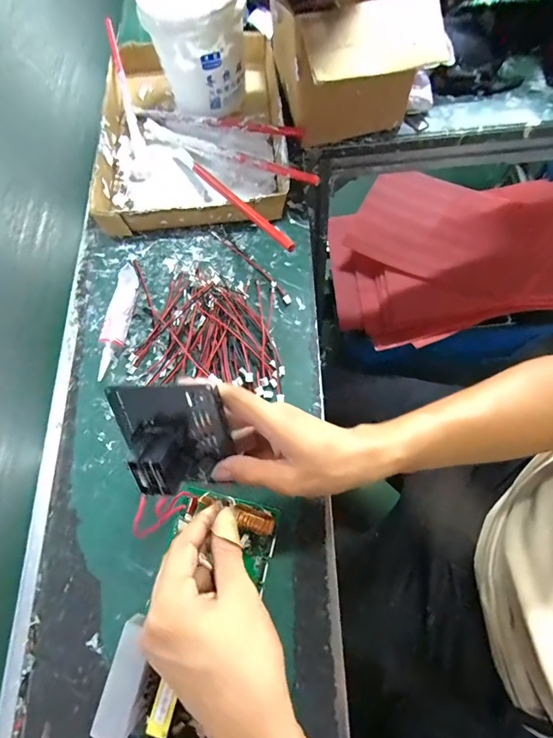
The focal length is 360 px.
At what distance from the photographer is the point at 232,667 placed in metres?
0.195

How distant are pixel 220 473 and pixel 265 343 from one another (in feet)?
0.498

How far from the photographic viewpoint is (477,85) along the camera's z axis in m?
0.488

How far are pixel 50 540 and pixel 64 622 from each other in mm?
72

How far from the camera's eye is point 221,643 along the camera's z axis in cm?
20.2

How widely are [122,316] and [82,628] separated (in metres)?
0.296

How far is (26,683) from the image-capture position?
31.5 centimetres

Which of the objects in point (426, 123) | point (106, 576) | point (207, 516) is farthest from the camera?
point (426, 123)

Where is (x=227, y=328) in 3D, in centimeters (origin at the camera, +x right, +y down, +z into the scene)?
(-5.1, -4.3, 38.5)

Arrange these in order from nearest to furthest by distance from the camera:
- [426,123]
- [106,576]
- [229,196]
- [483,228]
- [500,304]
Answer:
[106,576], [229,196], [426,123], [500,304], [483,228]

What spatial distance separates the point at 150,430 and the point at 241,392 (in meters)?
0.078

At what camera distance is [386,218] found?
980 mm

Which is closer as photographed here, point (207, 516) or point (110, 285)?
point (207, 516)

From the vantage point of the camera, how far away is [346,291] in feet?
3.092

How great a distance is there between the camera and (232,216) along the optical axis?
0.439m

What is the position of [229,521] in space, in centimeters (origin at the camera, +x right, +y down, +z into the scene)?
(-3.4, 10.9, 26.1)

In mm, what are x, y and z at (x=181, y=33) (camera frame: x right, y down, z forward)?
(-110, -386, 420)

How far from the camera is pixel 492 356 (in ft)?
2.986

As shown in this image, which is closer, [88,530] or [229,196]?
[88,530]

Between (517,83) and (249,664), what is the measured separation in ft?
2.287

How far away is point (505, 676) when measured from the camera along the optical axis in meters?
0.361

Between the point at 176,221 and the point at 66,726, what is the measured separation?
0.496 meters

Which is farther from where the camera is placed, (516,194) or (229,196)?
(516,194)
